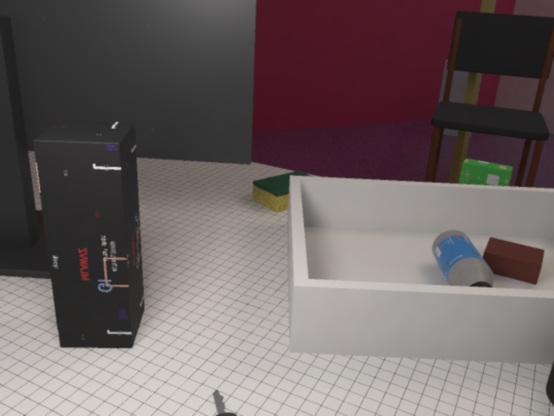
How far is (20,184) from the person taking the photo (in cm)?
64.5

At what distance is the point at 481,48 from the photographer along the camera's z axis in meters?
2.37

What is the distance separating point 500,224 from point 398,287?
0.35 meters

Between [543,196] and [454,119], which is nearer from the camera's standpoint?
[543,196]

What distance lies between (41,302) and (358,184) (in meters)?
0.43

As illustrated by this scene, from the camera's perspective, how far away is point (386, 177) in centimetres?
289.4

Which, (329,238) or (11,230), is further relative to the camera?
(329,238)

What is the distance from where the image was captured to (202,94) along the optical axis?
621 mm

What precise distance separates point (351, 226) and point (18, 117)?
0.46m

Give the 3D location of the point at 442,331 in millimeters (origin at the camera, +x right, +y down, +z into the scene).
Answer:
(158, 117, 520)

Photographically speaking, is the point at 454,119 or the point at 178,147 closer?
the point at 178,147

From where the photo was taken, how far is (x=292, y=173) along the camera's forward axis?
2.996 ft

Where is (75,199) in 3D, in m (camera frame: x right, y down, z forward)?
(-0.170, -0.007, 0.462)

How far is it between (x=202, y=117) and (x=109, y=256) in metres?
0.22

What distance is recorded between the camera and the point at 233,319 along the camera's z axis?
0.58 metres

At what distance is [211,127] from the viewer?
63.6cm

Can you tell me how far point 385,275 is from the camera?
675mm
